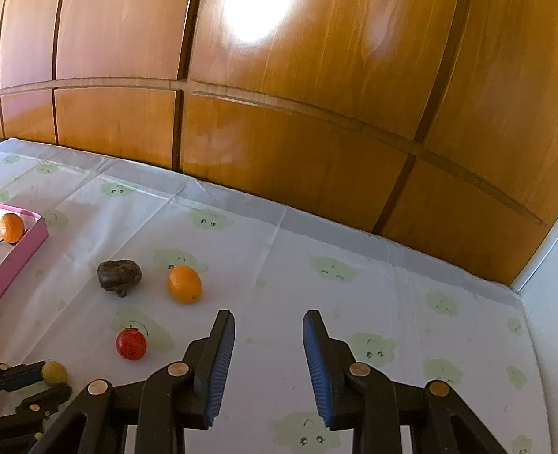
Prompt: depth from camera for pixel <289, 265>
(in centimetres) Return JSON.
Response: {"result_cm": 33.5}

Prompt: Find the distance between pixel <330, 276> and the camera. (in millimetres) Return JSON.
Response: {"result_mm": 337}

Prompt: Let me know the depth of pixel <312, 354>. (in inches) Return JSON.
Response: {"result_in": 3.6}

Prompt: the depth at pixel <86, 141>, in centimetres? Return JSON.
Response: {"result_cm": 47.3}

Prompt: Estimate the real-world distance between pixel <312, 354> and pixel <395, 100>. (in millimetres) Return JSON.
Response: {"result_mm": 372}

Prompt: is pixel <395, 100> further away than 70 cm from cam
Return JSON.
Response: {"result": false}

